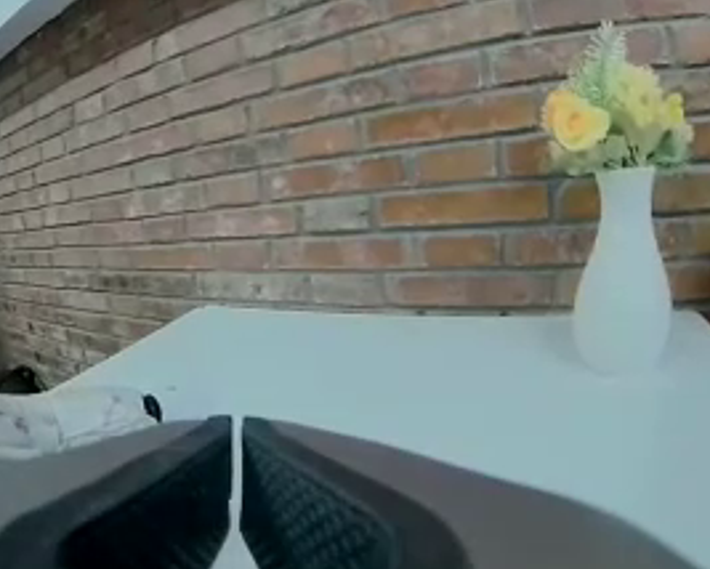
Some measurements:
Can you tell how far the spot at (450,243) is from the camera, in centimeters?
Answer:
about 59.6 cm
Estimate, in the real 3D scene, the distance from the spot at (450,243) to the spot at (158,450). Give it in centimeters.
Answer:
about 55.1 cm
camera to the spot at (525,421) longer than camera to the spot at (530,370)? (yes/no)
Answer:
no
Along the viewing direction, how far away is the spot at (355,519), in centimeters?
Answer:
about 7.7 cm
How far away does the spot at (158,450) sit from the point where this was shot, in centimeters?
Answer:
about 8.6 cm
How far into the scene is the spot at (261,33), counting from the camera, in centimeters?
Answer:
about 56.5 cm
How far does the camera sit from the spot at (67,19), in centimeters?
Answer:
about 66.0 cm
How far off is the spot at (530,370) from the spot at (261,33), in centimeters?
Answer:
about 61.2 cm
